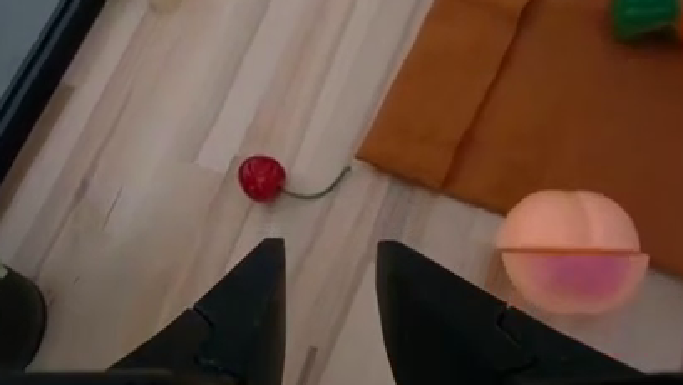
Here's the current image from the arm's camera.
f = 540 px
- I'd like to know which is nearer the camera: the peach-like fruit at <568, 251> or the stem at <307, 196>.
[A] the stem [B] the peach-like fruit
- B
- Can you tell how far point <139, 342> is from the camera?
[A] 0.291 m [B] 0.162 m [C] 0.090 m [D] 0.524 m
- A
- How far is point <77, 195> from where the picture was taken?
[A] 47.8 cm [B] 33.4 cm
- B
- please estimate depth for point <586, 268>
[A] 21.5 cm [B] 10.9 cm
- A
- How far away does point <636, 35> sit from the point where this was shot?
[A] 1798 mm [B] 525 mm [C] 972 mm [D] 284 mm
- D
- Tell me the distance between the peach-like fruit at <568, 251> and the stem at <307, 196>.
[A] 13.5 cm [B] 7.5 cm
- A
